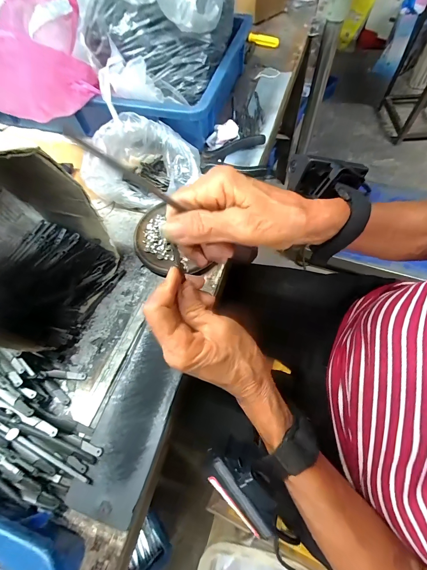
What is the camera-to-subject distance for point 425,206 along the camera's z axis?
0.838 feet

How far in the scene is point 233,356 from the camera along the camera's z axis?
0.645 feet

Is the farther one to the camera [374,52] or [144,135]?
[374,52]

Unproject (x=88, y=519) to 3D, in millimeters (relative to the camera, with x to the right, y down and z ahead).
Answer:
(-102, 191, 221)

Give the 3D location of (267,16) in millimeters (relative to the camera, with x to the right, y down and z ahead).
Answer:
(125, -615, 621)

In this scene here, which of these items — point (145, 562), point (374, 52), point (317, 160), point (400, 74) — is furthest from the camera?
point (374, 52)

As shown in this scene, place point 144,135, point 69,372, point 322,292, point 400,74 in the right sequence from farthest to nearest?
point 400,74
point 322,292
point 144,135
point 69,372

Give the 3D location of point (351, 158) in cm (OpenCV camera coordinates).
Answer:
(68.3, -62.7, 134.2)

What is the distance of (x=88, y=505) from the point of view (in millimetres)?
220

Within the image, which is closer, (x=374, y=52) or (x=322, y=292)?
(x=322, y=292)

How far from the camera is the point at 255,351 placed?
0.678 feet

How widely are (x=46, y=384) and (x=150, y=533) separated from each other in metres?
0.641

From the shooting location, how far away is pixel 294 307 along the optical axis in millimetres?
422

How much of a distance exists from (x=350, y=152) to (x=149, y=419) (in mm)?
1513

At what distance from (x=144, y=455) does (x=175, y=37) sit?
511mm

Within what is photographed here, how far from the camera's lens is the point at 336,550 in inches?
7.53

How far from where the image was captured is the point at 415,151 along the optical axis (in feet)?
4.201

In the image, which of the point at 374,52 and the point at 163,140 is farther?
the point at 374,52

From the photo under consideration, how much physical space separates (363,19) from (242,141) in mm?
2008

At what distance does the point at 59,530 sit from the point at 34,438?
0.075m

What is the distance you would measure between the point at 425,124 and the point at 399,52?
0.508 meters

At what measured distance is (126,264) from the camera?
0.337 m

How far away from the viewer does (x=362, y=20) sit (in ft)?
5.281
